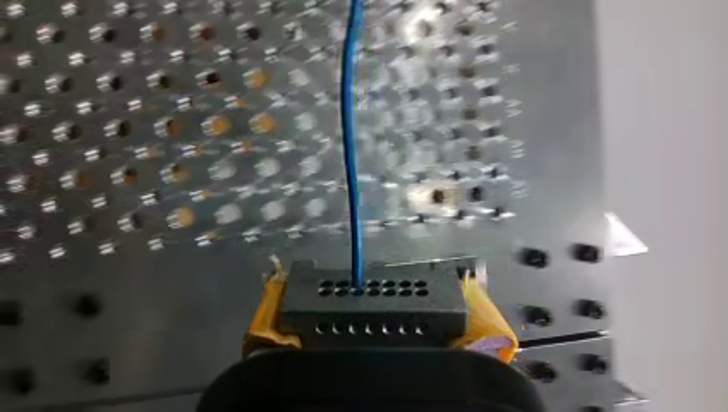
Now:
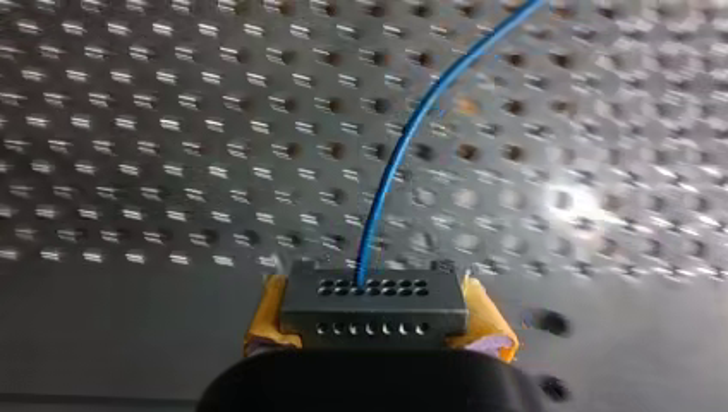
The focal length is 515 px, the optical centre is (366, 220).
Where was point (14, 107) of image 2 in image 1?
out of view
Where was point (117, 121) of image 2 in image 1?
out of view
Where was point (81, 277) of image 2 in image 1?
out of view
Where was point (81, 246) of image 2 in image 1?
out of view
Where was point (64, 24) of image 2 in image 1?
out of view
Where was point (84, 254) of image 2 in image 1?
out of view
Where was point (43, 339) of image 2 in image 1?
out of view
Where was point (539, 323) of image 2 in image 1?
[74, 309]
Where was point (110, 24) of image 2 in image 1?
out of view
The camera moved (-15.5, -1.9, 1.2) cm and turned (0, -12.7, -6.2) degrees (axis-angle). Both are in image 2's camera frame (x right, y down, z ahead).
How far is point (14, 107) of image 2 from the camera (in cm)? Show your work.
Same point in image 1: out of view, so can't triangulate
Depth by eye ≈ 23.1 cm
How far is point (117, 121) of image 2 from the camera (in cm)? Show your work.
Same point in image 1: out of view, so can't triangulate
Depth by eye ≈ 23.0 cm
